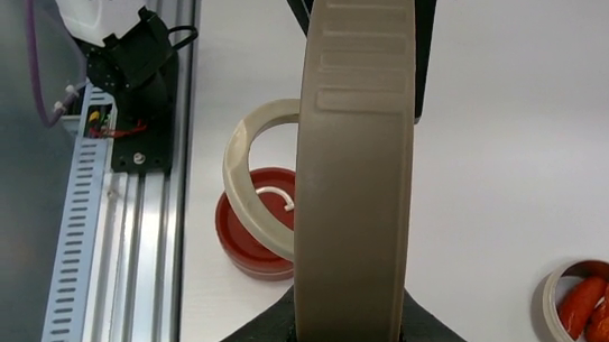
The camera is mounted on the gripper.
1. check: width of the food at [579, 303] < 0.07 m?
Yes.
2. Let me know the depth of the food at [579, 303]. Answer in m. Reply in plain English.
The food at [579, 303] sits about 0.482 m away.
